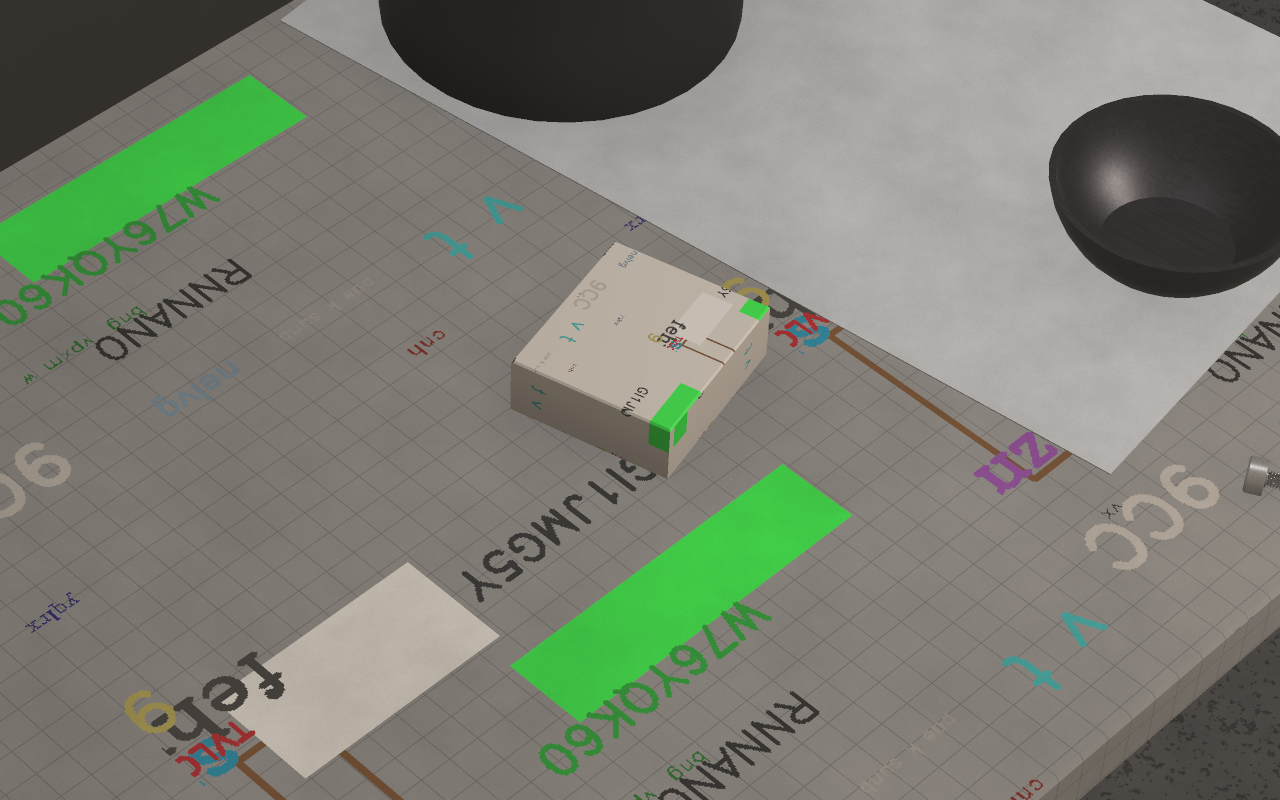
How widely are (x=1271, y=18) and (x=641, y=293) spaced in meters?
1.608

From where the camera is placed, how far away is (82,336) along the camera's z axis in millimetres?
1484

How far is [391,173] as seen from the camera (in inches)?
61.36

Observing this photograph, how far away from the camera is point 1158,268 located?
1.475 m

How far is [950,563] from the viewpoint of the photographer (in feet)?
4.641

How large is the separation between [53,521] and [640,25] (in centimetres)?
33.9

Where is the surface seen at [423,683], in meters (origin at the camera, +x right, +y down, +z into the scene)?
(-0.082, 0.107, 1.363)

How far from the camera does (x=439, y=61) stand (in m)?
1.583

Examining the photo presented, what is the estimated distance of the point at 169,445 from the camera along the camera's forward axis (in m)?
1.444

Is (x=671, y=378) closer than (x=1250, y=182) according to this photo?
Yes

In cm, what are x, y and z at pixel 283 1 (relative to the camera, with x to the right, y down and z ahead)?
(-20.5, -22.9, 208.1)

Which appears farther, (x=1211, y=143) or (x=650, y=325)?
(x=1211, y=143)

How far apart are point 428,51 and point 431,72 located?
1.2 cm

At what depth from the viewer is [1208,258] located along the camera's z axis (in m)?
1.533

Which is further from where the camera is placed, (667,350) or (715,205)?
(715,205)

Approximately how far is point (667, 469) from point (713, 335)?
61mm

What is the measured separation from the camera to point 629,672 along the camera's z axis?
4.497 feet

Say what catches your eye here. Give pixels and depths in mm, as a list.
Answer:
- bowl (1170, 193): 1558 mm
